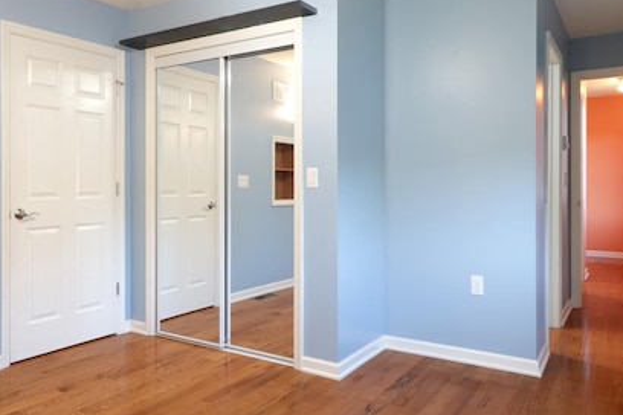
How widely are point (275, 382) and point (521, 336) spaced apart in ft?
4.77

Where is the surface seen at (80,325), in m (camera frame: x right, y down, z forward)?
(-1.59, 0.81, 3.53)

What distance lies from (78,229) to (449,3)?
9.30ft

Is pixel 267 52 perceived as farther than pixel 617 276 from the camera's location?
No

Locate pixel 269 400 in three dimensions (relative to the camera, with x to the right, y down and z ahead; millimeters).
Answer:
(-221, 988, 2721)

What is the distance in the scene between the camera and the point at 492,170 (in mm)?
3257

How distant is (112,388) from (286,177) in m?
1.60

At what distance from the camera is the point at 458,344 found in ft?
11.1

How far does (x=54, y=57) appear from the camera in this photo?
3274mm

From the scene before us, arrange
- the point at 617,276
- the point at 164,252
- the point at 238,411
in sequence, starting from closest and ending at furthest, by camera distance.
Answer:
the point at 238,411 < the point at 164,252 < the point at 617,276

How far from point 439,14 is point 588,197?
6.02m

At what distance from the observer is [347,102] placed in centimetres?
310

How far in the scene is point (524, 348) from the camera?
3.20 metres

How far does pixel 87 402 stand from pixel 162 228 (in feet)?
4.69

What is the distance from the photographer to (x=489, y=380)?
308 centimetres

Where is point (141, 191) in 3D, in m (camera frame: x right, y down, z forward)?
(-1.26, -0.12, 3.79)

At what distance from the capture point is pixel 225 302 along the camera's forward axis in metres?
3.59

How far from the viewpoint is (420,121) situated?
346 centimetres

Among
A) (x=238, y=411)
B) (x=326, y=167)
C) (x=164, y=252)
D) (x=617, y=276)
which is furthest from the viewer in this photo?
(x=617, y=276)

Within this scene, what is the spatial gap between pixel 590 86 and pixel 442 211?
5.00m

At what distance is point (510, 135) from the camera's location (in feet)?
10.5

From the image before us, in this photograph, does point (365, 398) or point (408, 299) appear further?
point (408, 299)
